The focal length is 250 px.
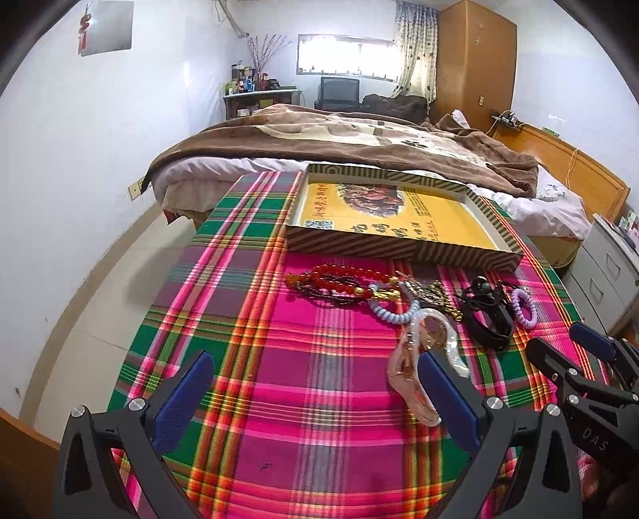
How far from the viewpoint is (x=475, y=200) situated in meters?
0.376

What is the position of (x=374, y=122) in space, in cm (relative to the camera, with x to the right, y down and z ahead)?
(41.7, -112.7, 147.1)

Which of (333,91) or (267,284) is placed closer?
(267,284)

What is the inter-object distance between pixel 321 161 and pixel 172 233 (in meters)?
0.980

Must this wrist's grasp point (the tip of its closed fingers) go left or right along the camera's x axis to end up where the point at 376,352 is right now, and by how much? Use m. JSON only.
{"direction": "right", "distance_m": 0.049}

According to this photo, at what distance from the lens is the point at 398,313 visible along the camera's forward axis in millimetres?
221

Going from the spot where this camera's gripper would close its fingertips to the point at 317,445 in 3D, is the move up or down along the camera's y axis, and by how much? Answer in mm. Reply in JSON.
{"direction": "down", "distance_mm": 76}

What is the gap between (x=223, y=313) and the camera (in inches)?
8.44

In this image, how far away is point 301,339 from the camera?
199 millimetres

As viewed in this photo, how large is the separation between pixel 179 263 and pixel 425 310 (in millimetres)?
269

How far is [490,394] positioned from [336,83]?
2873 millimetres

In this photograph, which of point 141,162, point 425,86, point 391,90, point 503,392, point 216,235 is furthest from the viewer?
point 391,90

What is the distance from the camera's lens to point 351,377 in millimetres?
175

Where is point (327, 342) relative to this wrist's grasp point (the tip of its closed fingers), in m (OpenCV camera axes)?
(0.009, 0.017, 0.068)

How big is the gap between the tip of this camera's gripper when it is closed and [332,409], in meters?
0.064

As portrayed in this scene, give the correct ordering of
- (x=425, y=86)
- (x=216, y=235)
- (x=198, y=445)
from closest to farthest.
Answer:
(x=198, y=445)
(x=216, y=235)
(x=425, y=86)

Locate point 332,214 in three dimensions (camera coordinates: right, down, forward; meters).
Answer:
(0.023, -0.093, 0.340)

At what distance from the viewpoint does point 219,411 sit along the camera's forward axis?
14.9cm

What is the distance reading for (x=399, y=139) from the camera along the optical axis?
1.062 m

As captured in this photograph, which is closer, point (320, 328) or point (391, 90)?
point (320, 328)

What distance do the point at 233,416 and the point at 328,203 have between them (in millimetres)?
316

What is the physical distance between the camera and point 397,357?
171 mm

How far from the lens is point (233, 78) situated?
1.871 meters

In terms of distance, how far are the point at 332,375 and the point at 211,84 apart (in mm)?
2526

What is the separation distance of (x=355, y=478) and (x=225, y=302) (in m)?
0.187

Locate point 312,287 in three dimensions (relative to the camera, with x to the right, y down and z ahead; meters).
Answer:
(-0.004, 0.008, 0.238)
